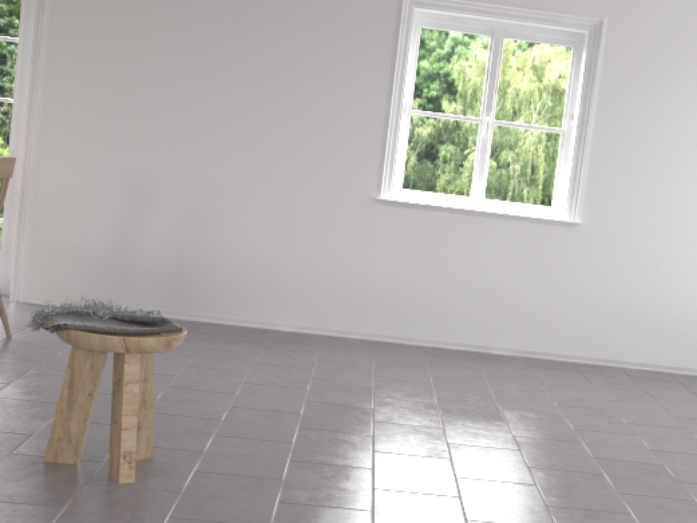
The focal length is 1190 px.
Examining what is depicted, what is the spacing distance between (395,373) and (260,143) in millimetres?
1739

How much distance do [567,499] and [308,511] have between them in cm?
100

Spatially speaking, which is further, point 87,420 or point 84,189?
point 84,189

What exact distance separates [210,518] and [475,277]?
3781mm

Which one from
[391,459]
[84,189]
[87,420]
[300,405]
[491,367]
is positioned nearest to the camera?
[87,420]

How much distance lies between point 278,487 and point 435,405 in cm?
165

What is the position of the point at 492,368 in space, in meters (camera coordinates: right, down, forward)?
(0.82, 0.61, 6.67)

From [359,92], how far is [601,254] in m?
1.76

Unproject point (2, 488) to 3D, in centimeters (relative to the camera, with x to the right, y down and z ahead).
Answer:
(-104, 69, 372)

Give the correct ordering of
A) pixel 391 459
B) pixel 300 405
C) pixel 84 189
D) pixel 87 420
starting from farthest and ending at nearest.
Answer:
pixel 84 189 → pixel 300 405 → pixel 391 459 → pixel 87 420

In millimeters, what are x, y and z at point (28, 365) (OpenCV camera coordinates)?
(-1425, 469, 5490)

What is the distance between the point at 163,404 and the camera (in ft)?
16.4

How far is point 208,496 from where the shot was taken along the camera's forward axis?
3.83 metres

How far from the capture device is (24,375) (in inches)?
208

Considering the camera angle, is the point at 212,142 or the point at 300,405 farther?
the point at 212,142

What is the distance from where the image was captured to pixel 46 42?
23.2 ft

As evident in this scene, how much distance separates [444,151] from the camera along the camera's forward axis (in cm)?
729

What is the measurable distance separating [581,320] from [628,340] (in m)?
0.32

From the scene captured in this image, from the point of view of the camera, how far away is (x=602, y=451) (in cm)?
496

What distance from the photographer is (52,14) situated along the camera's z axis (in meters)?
7.06

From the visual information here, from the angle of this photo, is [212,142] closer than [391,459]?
No

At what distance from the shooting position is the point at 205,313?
7.21 meters

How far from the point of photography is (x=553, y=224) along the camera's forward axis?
280 inches
